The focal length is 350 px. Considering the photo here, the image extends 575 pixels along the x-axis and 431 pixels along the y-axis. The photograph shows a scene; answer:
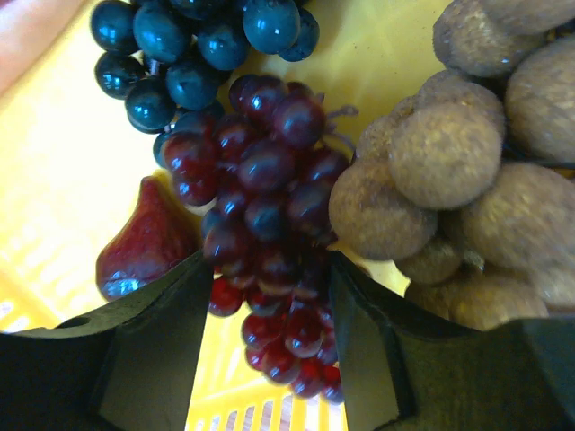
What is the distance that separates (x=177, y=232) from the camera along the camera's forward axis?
168mm

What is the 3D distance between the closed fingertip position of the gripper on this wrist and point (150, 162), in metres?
0.080

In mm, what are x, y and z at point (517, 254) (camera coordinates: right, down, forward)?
(49, 9, 73)

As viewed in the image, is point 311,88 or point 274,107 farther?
point 311,88

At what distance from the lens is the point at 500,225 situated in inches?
2.82

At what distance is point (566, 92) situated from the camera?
66 millimetres

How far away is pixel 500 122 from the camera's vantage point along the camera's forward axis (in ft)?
0.256

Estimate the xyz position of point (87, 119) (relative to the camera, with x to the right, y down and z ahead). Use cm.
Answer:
(-9.7, -4.6, 17.0)

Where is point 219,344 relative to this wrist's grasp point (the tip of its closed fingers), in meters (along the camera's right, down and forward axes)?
(-0.035, 0.065, 0.075)

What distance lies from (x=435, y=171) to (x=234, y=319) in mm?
170

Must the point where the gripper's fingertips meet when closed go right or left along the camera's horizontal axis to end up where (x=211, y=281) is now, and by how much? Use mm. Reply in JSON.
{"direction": "left", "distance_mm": 24}

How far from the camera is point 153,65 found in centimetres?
13.5

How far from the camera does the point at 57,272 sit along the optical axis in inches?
8.55

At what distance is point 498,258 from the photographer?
0.250ft

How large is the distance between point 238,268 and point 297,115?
5.8cm

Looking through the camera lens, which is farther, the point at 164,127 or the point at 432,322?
the point at 164,127

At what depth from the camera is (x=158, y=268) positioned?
160 millimetres

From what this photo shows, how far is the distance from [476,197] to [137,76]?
0.419 feet

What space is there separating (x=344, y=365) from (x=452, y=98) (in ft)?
0.271

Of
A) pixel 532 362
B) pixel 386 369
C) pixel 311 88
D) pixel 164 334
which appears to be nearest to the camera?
pixel 532 362

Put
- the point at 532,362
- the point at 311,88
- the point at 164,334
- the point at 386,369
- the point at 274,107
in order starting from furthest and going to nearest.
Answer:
the point at 311,88 → the point at 274,107 → the point at 164,334 → the point at 386,369 → the point at 532,362

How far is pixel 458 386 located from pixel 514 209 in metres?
0.040

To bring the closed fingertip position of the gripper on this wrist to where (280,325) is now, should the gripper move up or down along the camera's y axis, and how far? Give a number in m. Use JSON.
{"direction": "down", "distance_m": 0.027}

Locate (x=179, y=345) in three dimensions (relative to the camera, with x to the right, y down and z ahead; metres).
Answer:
(-0.031, 0.038, 0.101)

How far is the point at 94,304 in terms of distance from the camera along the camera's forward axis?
0.225 m

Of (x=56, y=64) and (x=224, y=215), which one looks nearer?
(x=224, y=215)
